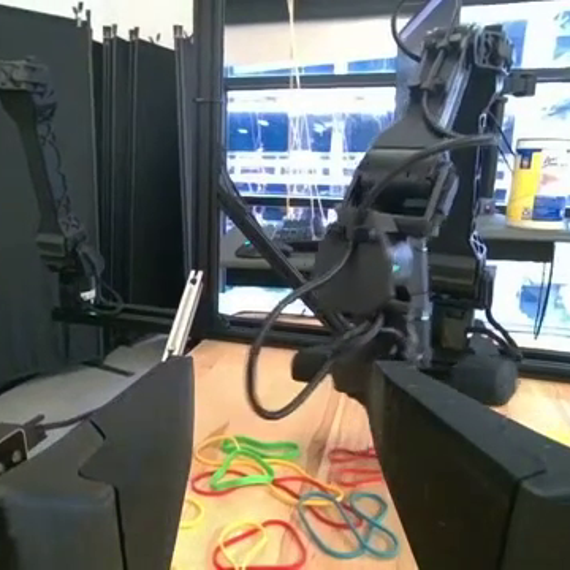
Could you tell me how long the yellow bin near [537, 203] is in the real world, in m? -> My estimate is 0.17 meters.
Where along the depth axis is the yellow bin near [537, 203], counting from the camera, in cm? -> Close to 103 centimeters.
